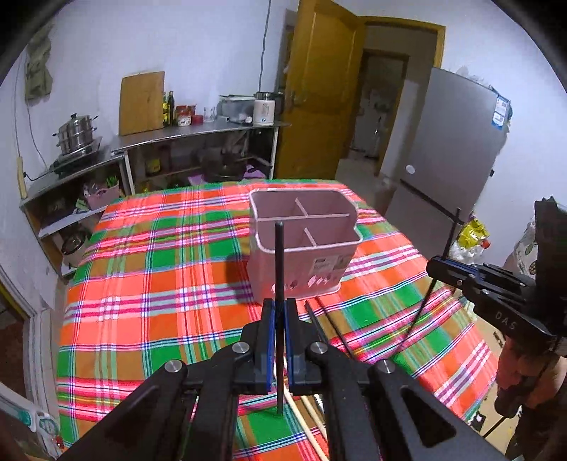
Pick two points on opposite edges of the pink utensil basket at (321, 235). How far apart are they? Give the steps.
Real size: about 17.0 cm
Edge pixels: (304, 188), (304, 297)
Size in the image = 297 - 188 = 109 px
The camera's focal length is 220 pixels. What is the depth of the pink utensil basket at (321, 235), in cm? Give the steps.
Depth = focal length * real size / size in the image = 220 * 17.0 / 109 = 34.3 cm
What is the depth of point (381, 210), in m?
2.16
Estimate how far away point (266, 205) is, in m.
0.32
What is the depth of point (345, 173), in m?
2.79
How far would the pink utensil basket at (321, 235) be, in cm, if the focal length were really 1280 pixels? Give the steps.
Depth = focal length * real size / size in the image = 1280 * 17.0 / 109 = 199.6 cm
